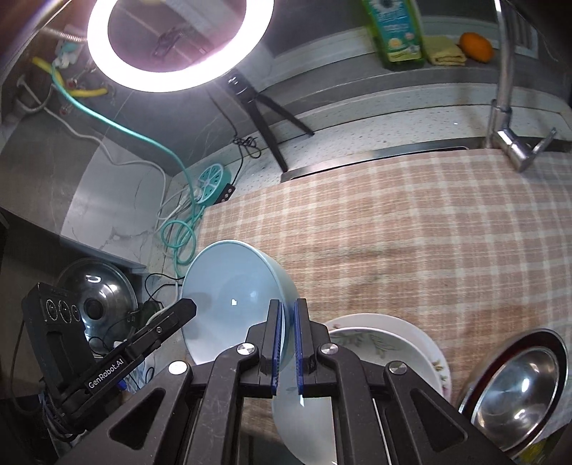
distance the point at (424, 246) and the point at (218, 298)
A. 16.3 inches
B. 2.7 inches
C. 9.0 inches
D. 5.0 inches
C.
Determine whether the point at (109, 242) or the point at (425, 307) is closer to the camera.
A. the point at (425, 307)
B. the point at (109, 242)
A.
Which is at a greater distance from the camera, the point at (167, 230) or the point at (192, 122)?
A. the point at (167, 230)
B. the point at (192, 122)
A.
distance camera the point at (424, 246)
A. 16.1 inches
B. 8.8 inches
B.
